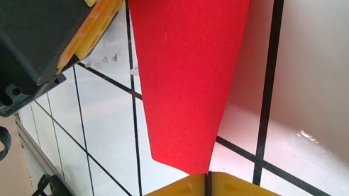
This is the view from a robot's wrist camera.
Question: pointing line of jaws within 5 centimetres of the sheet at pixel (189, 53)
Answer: yes

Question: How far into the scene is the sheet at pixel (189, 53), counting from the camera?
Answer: 13.2 centimetres

